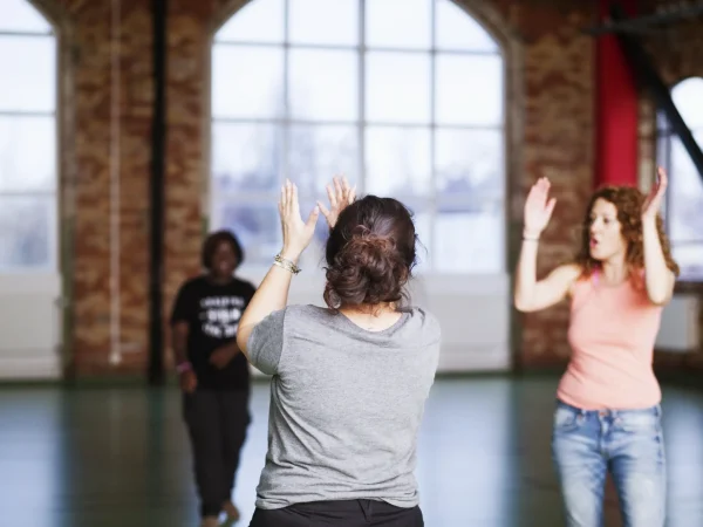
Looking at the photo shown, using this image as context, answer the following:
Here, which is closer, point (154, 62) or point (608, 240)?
point (608, 240)

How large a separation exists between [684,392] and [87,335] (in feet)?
18.4

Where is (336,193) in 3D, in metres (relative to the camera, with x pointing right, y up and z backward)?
(-0.03, 0.14, -2.24)

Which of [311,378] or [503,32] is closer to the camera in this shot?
[311,378]

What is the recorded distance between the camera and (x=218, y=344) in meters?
4.77

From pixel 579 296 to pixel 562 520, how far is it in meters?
2.04

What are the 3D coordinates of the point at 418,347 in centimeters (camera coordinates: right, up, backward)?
(13, -16, -208)

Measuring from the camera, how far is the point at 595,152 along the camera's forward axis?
11.7 m

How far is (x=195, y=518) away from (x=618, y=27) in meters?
7.79

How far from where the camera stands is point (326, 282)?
6.55 ft

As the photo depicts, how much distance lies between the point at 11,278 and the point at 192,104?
2.40 meters

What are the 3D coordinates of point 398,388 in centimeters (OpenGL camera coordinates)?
(9, -23, -205)

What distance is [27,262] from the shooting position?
1052 cm

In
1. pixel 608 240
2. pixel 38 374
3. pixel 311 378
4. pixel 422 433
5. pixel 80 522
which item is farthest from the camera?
pixel 38 374

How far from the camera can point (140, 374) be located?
10547 mm

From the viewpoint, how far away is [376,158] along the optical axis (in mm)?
11336

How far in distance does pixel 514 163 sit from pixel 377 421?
9.81m

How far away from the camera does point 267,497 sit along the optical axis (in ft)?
6.58

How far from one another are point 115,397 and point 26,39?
3.65 metres

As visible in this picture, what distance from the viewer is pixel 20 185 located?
10508 mm

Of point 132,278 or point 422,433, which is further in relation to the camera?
point 132,278

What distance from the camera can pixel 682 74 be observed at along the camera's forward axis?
37.1 ft

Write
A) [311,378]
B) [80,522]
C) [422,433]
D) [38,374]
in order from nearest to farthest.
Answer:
[311,378], [80,522], [422,433], [38,374]
